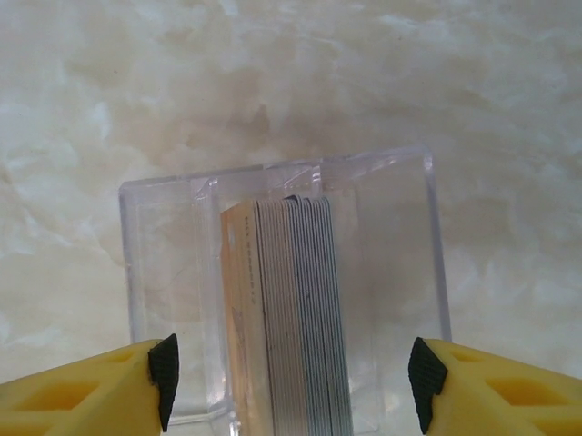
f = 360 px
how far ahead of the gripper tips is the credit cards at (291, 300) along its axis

1.1 cm.

